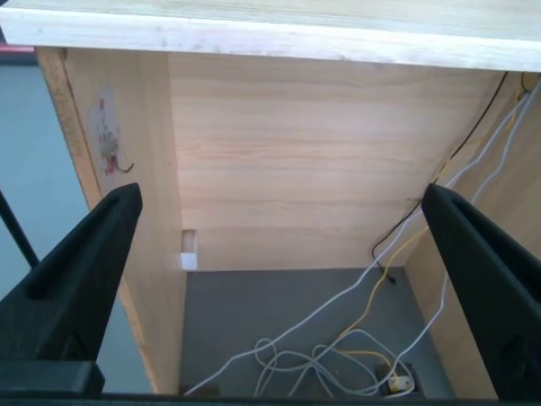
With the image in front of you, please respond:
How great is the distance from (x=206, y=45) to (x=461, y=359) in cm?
108.0

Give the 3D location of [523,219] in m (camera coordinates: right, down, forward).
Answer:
(0.532, 0.035, 0.826)

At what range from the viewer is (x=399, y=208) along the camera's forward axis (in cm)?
105.6

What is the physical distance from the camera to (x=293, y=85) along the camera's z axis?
29.93 inches

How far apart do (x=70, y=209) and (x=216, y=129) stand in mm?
890

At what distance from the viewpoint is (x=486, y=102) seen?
84.8 centimetres

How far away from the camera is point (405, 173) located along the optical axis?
96.6cm

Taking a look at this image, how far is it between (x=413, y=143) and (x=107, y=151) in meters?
0.763

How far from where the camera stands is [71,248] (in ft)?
0.318

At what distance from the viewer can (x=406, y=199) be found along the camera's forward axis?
3.400 ft

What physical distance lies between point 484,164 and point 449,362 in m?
0.539

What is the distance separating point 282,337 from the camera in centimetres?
104.7

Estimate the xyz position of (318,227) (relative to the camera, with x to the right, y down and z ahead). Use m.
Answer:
(0.133, 0.070, 1.072)

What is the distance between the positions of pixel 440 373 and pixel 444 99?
728 mm

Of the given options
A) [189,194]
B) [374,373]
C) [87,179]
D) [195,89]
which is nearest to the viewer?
[87,179]

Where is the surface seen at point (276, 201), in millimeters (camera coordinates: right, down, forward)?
(15, -2, 980)

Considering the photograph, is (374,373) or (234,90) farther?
(374,373)

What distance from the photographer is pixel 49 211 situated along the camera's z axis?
140.4 cm

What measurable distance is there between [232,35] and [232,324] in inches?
37.74

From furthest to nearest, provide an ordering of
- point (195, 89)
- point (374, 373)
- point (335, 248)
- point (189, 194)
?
point (335, 248) > point (374, 373) > point (189, 194) > point (195, 89)

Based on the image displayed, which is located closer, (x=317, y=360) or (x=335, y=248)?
(x=317, y=360)

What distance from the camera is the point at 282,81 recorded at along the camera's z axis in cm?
75.3

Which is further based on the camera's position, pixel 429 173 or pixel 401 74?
pixel 429 173
